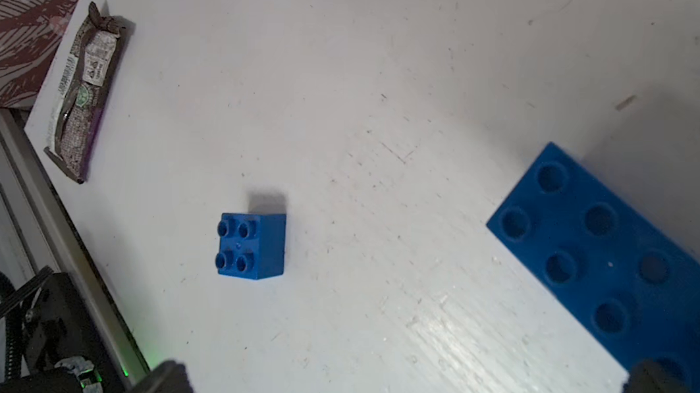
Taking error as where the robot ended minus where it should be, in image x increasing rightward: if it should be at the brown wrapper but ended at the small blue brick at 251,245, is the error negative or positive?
positive
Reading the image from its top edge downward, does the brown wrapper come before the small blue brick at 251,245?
yes
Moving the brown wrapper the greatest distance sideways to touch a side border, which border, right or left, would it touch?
right
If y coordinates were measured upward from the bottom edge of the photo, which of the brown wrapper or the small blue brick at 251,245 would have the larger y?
the brown wrapper
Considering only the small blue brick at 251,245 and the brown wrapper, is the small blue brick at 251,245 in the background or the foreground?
the foreground
